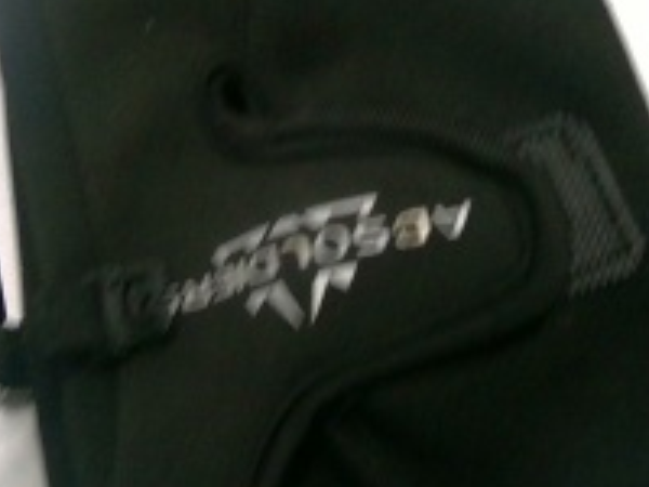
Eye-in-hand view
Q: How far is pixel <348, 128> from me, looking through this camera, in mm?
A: Roughly 101 millimetres from the viewpoint.
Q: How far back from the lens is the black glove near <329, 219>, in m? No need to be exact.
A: 0.09 metres or so.
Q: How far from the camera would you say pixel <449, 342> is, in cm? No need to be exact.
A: Depth: 9 centimetres.
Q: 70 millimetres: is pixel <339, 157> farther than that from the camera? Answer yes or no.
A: Yes.
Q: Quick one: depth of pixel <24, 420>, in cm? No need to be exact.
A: Roughly 12 centimetres.
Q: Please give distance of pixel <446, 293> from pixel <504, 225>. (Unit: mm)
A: That's roughly 12 millimetres.
